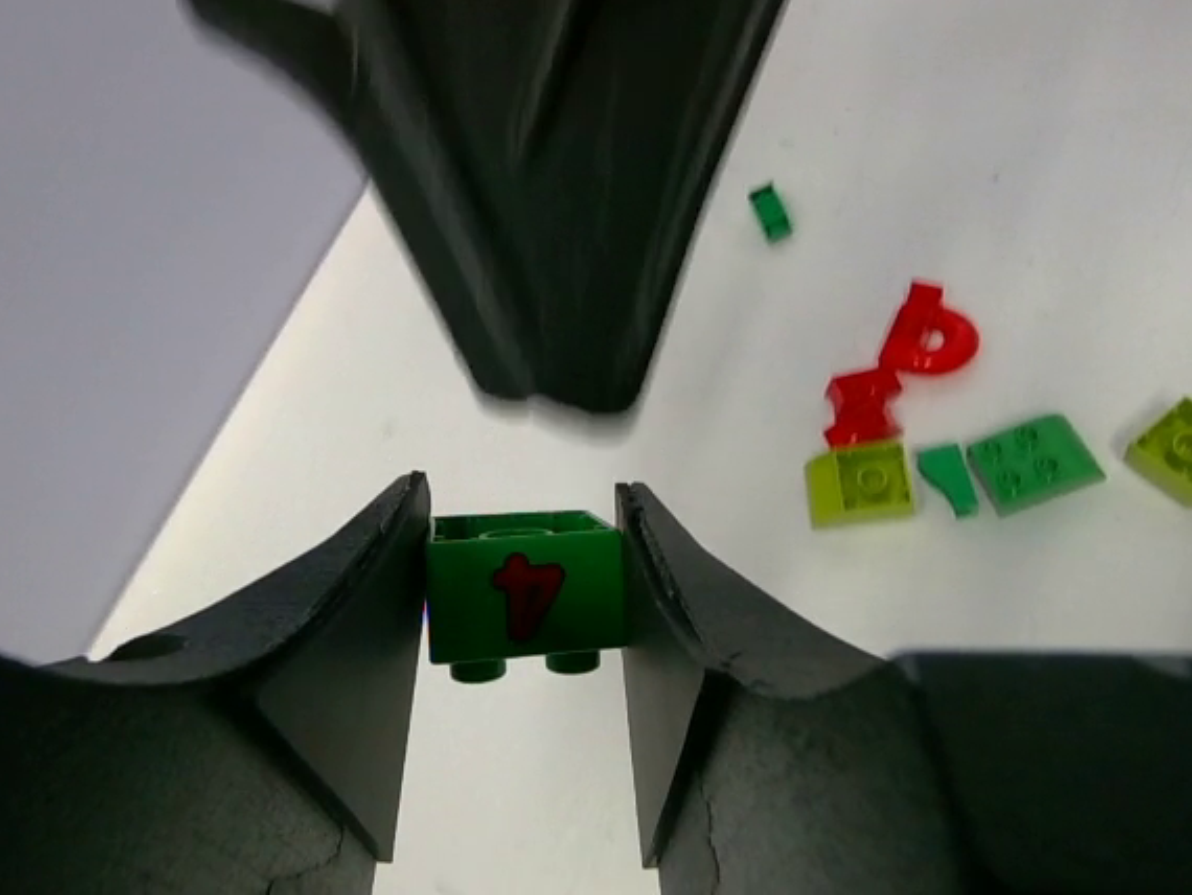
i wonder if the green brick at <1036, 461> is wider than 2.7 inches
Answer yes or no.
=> no
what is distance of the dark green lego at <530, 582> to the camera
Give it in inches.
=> That's 5.1 inches.
